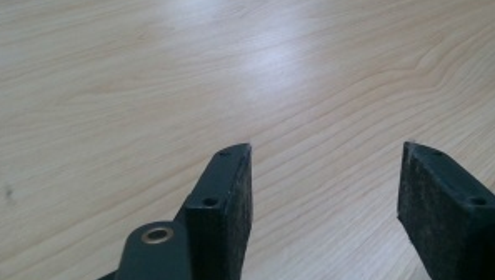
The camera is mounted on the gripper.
Prompt: Find which of the spot at x=395, y=40 and the spot at x=110, y=221 lies farther from the camera.
Response: The spot at x=395, y=40.

Prompt: Which is nearer to us in this shot, the spot at x=124, y=136 or the spot at x=367, y=17?
Response: The spot at x=124, y=136.

Prompt: Which is closest to the camera between the spot at x=184, y=195 and the spot at x=309, y=15?
Response: The spot at x=184, y=195.

Prompt: Estimate the camera's range to the spot at x=324, y=42. Give it in cm.
Response: Approx. 31.1 cm.

Prompt: In three-dimensional space, how far apart are the spot at x=184, y=195 and the spot at x=110, y=221 (cm)?
Response: Approx. 4.0 cm.

Prompt: Compute the norm of the vector from the spot at x=367, y=17 to the spot at x=395, y=40. Give it in cm.
Response: Approx. 4.5 cm.

